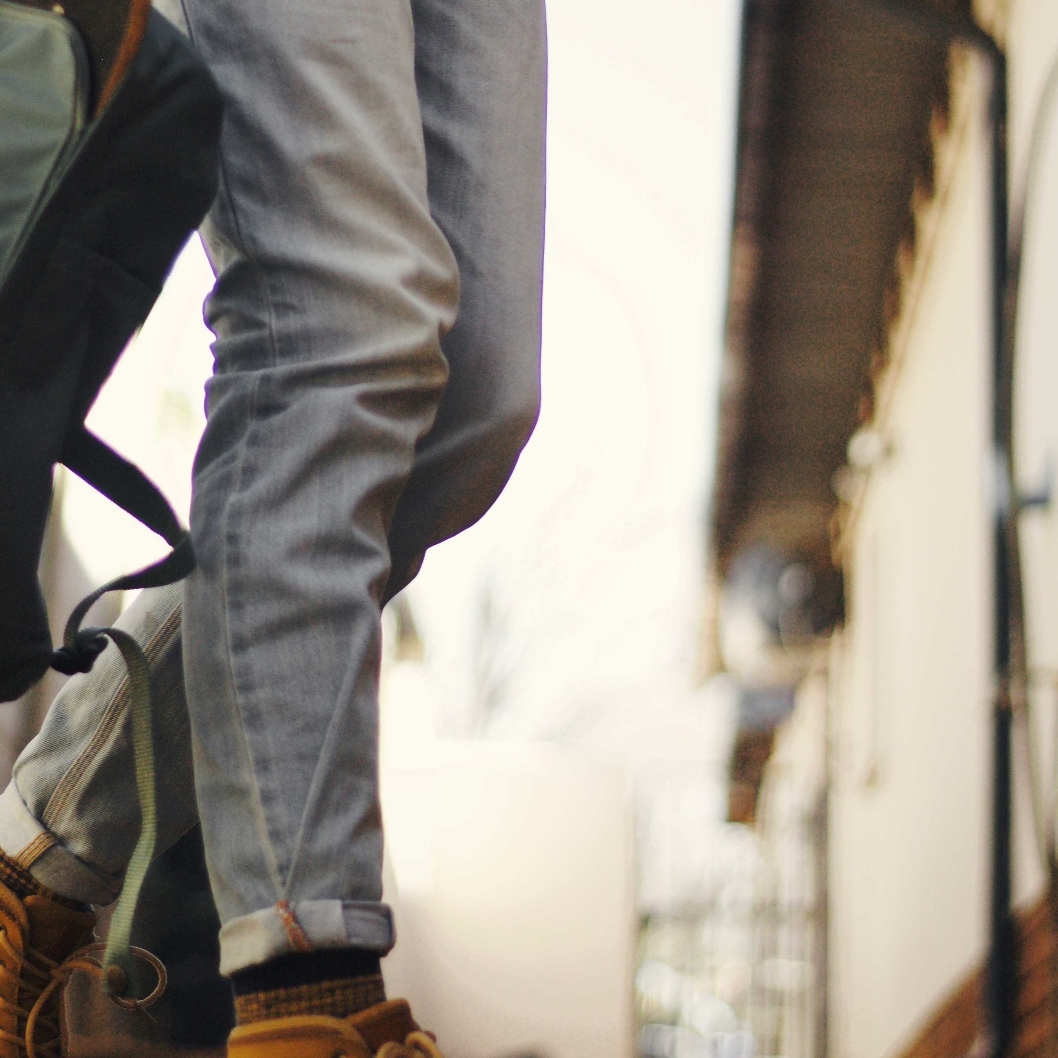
Guess how far the patterned sock at (309,985) is from the lens. Roughly is fine.
=> 162cm.
Please report the distance between the lens and the webbing strap at (94,641). Roughly is fine.
=> 177cm.
